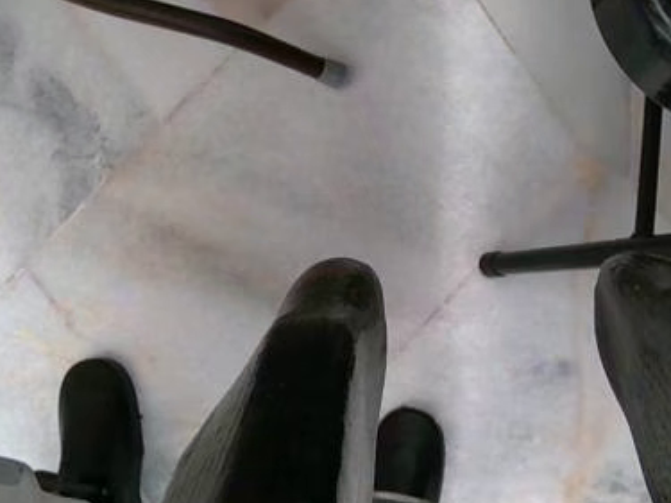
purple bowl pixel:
no purple bowl visible
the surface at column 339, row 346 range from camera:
7.3 cm
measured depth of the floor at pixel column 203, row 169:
70.7 cm
